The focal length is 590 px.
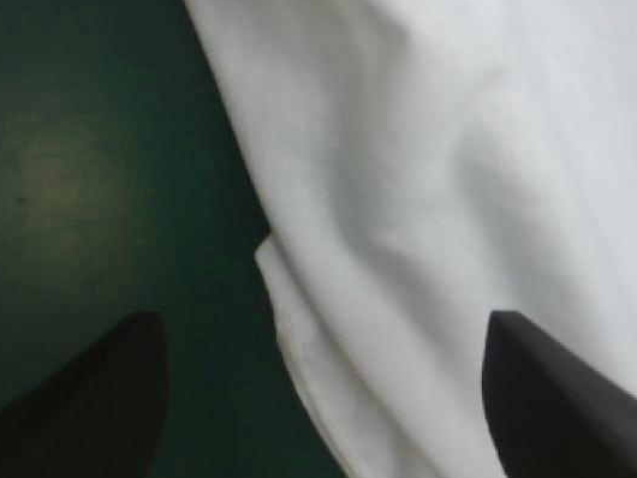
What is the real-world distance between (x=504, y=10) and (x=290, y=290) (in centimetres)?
9.5

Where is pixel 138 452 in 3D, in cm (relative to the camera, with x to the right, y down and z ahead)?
(-3.1, 3.7, 10.7)

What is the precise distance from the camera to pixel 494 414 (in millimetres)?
116

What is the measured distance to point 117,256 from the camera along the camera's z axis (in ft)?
0.550

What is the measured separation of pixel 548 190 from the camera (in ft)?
0.517

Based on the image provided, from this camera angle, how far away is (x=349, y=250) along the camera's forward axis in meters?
0.163

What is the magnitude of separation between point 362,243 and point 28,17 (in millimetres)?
104

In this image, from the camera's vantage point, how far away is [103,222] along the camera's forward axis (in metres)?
0.165

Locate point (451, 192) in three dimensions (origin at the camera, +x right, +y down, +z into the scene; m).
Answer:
(0.036, -0.013, 0.160)

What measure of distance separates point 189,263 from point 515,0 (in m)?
0.113

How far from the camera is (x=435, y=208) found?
0.523ft

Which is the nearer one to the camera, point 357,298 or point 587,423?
point 587,423

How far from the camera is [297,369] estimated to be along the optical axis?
178mm

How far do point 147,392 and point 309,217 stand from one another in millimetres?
67

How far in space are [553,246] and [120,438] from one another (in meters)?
0.118

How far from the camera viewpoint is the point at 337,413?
18.2 centimetres

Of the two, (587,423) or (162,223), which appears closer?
(587,423)

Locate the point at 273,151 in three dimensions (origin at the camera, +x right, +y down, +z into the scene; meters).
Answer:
(-0.012, -0.023, 0.157)

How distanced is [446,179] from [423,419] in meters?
0.070

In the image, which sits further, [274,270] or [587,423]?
[274,270]

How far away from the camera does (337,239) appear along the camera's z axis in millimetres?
162
